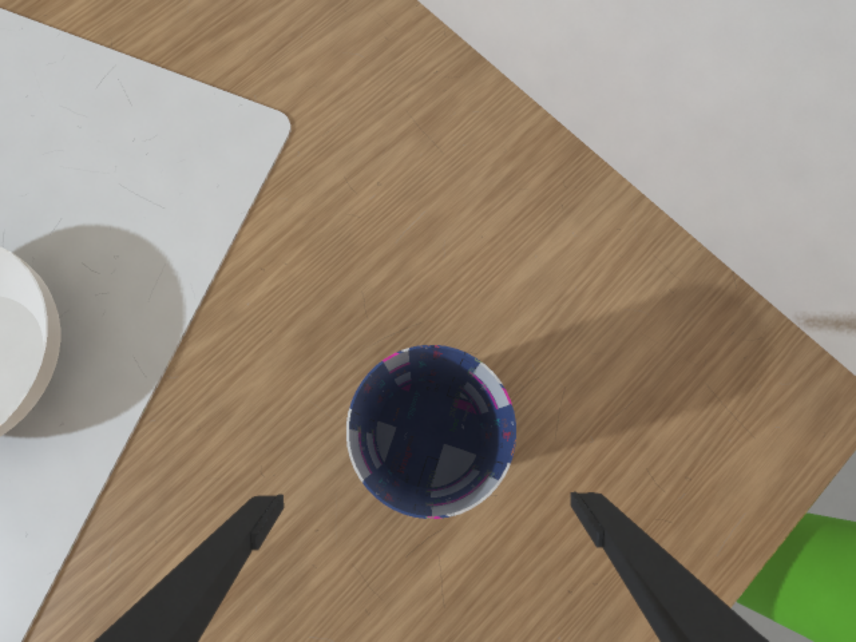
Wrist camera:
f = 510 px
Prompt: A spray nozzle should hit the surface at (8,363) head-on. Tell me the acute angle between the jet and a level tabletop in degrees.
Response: approximately 90°

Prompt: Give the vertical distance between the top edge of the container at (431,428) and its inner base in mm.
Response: approximately 106 millimeters

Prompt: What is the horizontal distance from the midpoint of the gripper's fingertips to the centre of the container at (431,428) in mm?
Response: approximately 22 millimeters

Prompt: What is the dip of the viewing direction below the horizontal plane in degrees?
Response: approximately 77°

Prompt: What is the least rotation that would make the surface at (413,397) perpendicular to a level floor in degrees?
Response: approximately 90°

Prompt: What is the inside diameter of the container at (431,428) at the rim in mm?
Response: approximately 70 millimeters

